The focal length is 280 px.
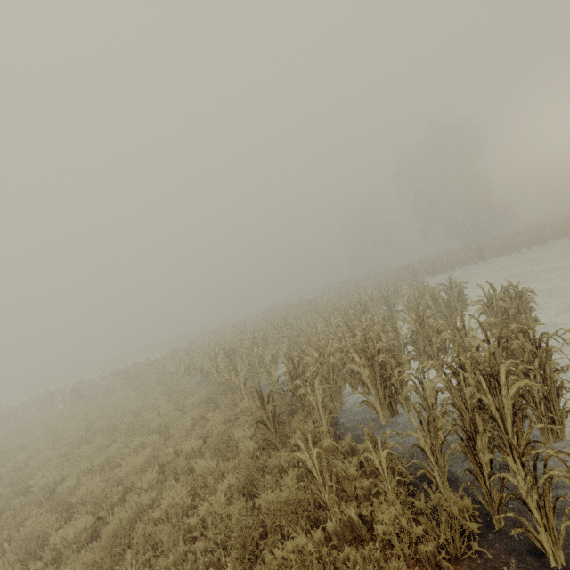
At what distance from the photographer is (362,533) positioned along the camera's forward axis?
388 cm

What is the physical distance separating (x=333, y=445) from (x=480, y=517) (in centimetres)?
223

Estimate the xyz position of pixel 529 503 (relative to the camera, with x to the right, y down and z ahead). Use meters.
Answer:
(2.56, 2.29, 2.98)

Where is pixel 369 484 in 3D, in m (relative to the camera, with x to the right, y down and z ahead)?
(1.33, 3.16, 4.50)

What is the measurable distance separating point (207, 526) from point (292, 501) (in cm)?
159

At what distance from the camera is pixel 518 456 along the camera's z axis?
9.80ft

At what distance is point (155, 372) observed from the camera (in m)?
20.0

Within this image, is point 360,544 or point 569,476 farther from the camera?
point 360,544

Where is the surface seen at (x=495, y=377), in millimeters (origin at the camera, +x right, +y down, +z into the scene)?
(3086, 1351, 4176)

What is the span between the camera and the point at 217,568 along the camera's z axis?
411cm

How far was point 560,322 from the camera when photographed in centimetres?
909

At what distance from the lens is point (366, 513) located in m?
3.96

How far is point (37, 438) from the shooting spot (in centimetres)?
1438

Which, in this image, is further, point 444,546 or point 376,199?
point 376,199

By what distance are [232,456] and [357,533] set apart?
366 centimetres

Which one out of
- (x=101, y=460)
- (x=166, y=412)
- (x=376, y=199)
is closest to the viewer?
(x=101, y=460)

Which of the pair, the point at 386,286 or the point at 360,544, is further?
the point at 386,286

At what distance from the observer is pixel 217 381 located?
38.8 feet

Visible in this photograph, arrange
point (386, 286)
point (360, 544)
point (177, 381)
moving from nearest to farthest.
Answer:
point (360, 544) < point (177, 381) < point (386, 286)

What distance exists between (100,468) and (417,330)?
10541 millimetres
